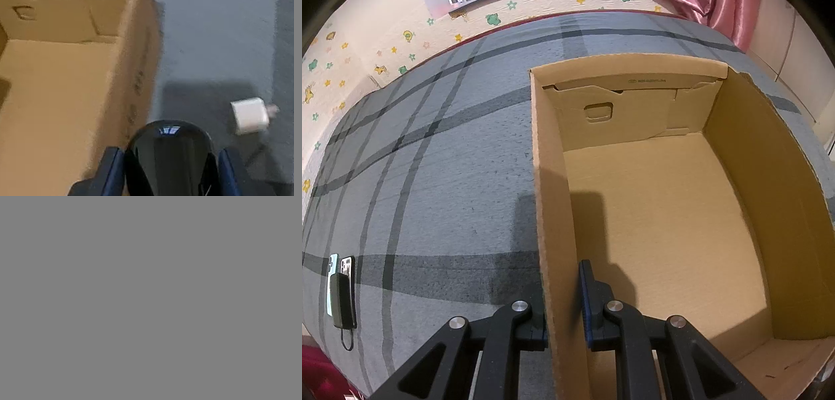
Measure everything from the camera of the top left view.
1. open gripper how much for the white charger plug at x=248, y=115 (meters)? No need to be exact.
0.03 meters
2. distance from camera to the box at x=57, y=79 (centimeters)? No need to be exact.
33 centimeters
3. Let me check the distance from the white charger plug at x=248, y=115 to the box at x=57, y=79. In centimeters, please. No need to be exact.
21 centimeters
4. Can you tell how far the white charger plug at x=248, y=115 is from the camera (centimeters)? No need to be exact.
28 centimeters
